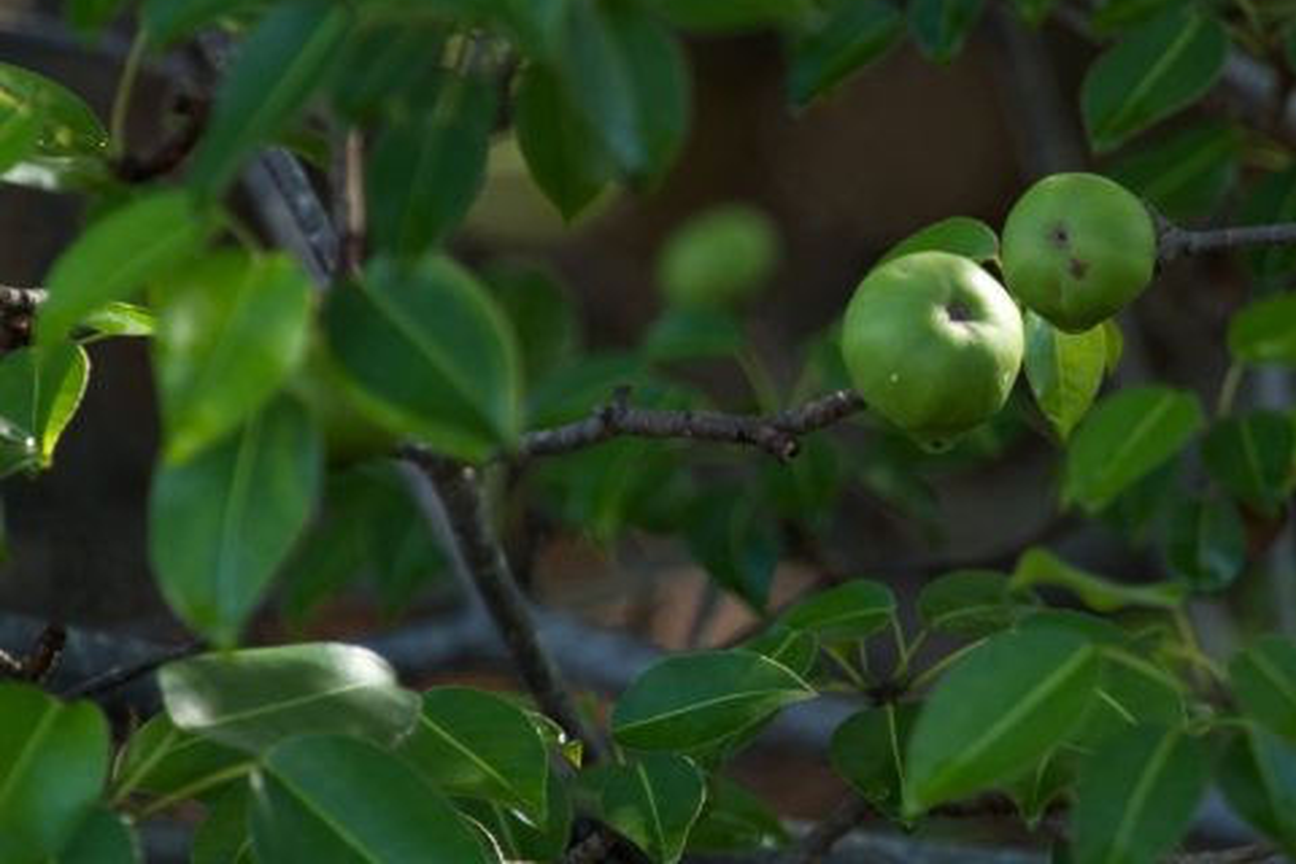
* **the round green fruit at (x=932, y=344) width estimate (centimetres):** 3
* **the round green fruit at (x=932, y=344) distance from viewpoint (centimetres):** 76
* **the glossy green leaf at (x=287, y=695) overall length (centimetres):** 5
